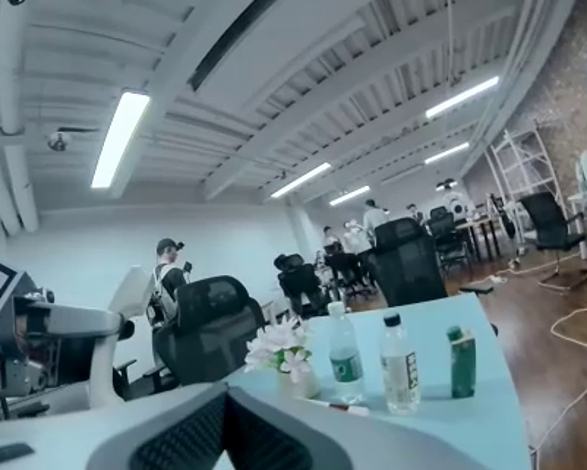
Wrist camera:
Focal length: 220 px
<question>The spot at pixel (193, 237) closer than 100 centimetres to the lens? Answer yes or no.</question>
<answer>No</answer>
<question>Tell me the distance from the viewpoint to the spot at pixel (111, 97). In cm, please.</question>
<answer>I'd say 151.3 centimetres.</answer>
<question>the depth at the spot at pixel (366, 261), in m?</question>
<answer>Looks like 1.487 metres.</answer>
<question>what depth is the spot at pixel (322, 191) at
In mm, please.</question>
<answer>About 4992 millimetres from the camera.</answer>
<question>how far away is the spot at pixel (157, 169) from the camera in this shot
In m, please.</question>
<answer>Estimated at 2.722 metres.</answer>
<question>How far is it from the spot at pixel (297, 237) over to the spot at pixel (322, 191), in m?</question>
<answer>roughly 1.205 metres</answer>
